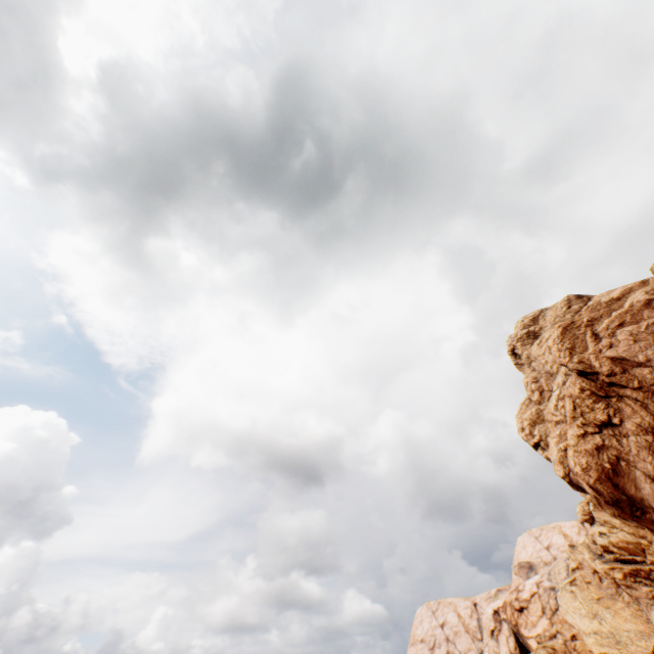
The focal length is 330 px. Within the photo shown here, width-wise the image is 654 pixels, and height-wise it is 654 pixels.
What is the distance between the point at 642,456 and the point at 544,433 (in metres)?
6.85

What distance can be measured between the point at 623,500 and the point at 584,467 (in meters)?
2.01

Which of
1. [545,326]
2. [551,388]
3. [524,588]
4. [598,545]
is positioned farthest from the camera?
[524,588]

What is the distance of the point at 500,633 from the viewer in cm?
7581

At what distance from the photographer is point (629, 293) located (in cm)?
1845

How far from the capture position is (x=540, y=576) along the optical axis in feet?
248

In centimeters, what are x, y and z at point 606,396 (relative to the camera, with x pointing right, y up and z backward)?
(1530, -383, -1791)

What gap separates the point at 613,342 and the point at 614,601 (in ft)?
197

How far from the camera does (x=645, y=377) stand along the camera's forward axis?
16.0 meters

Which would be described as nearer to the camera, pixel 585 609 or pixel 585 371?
pixel 585 371

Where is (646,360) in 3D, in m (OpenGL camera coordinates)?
(15.70, -1.63, -16.08)

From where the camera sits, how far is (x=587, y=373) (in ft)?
60.5

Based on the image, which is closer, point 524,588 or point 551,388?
point 551,388

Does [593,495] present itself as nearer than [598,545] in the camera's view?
Yes

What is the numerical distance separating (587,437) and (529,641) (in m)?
82.4

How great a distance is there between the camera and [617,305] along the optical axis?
1855 centimetres

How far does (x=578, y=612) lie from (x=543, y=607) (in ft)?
63.4

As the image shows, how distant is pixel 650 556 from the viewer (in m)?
43.2

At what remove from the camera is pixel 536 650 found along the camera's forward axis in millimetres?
60500

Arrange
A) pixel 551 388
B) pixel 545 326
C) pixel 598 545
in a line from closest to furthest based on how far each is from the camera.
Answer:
pixel 551 388 → pixel 545 326 → pixel 598 545

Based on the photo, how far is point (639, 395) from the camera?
648 inches

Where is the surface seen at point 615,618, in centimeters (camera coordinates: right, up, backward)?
(4373, -4419, -4953)

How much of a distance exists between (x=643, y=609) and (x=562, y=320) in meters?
48.7
